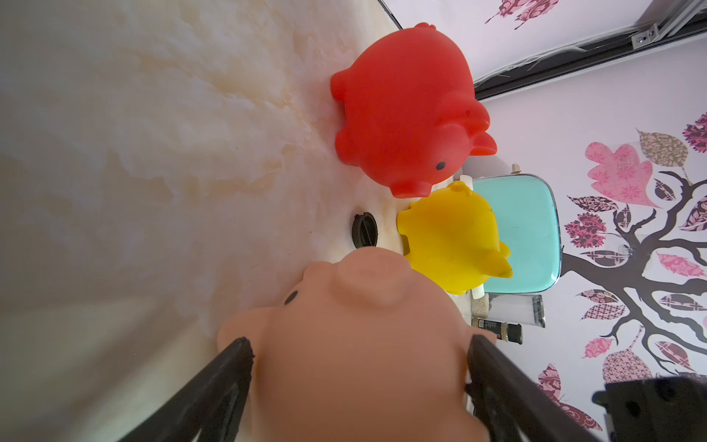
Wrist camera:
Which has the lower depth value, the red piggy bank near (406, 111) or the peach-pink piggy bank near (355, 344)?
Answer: the peach-pink piggy bank
